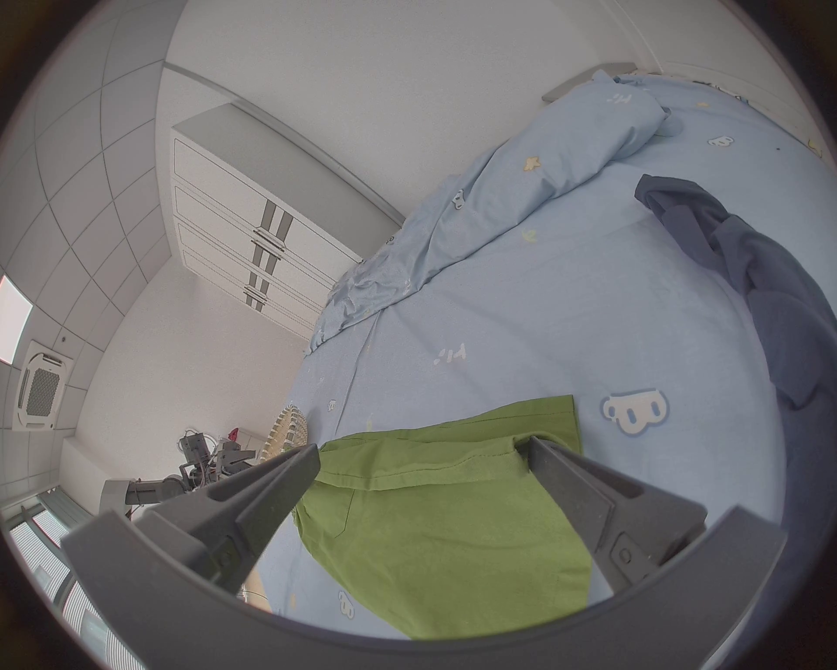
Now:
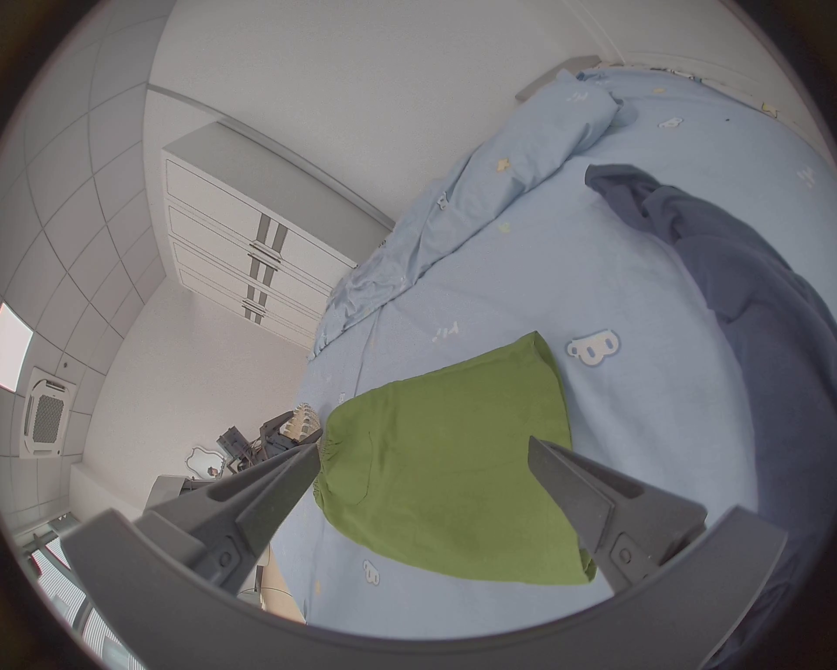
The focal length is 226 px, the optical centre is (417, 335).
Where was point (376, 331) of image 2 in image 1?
[374, 337]
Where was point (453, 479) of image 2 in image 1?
[443, 541]
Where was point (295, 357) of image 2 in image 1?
[294, 347]
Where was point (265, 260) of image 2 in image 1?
[269, 247]
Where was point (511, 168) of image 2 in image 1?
[541, 168]
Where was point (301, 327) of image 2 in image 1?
[302, 318]
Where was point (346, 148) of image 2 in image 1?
[360, 137]
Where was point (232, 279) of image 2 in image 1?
[234, 264]
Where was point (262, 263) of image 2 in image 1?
[265, 251]
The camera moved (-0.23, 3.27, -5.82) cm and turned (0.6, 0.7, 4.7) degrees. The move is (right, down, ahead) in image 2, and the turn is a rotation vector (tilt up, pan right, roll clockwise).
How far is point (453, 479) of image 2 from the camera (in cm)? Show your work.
Match in image 1: (443, 541)
Lens distortion: too large to triangulate
Depth ~ 22.1 cm
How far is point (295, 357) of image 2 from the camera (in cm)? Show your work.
Match in image 1: (294, 347)
Lens distortion: too large to triangulate
Depth ~ 256.4 cm
